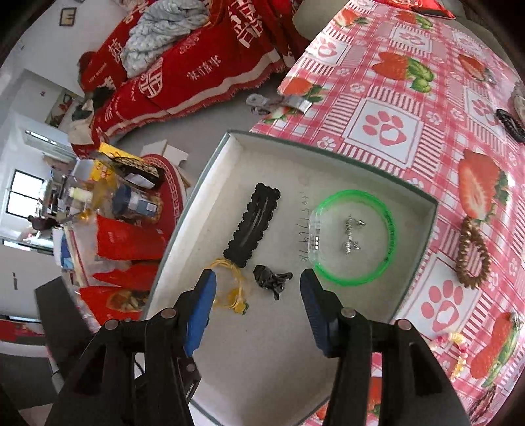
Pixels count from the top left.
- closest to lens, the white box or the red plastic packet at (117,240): The white box.
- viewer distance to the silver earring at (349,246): 150 mm.
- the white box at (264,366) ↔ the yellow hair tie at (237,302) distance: 71 mm.
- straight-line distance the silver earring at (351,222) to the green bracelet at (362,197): 23 mm.
